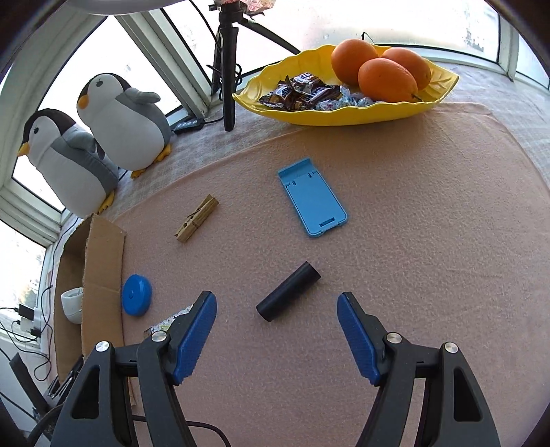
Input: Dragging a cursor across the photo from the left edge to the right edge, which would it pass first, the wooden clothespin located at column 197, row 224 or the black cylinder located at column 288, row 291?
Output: The wooden clothespin
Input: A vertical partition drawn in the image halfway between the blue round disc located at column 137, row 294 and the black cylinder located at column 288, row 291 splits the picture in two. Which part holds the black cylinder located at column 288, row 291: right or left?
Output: Right
